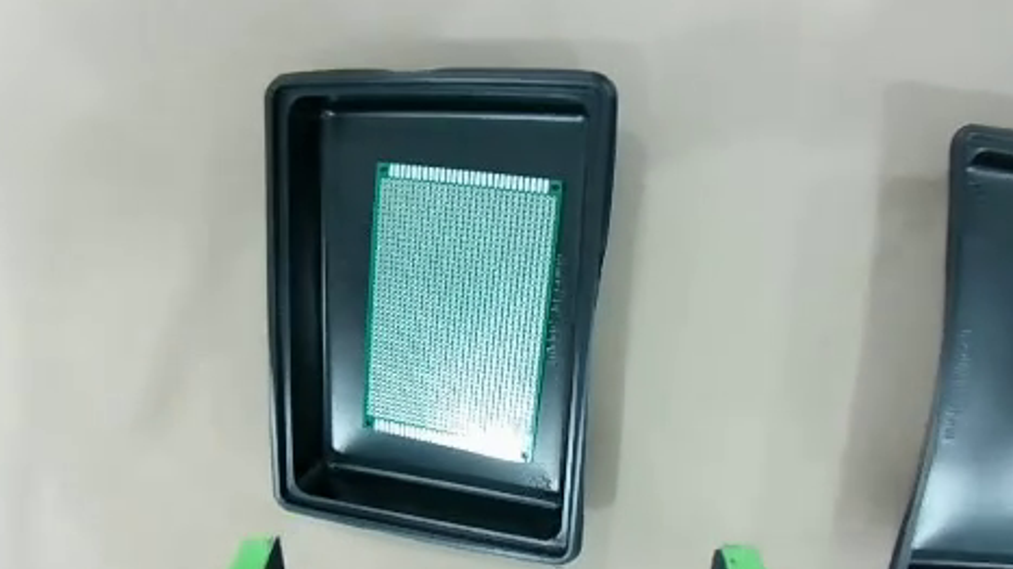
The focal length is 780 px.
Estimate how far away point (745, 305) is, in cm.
29.0
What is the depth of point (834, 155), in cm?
26.6
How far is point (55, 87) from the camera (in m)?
0.364
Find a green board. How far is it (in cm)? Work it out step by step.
Pixel: (465, 242)
Endpoints: (443, 444), (471, 172)
Span in the image = √((471 - 443)² + (444 - 172)²) = 273 px
Physical span ≈ 11.9 cm
Depth = focal length × physical span / span in the image = 780 × 11.9 / 273 = 34.0 cm
